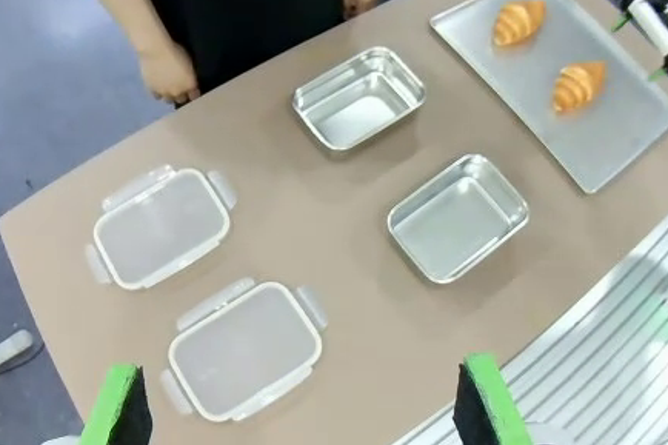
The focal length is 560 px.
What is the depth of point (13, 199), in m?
1.787
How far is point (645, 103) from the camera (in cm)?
87.1
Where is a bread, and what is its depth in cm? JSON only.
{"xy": [521, 17], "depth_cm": 88.5}
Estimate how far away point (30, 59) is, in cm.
202.6
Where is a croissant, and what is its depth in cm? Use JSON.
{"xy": [582, 80], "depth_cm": 83.2}
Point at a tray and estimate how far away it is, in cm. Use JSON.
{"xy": [599, 140], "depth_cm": 84.2}
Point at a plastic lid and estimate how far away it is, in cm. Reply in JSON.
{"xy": [174, 222], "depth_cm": 79.2}
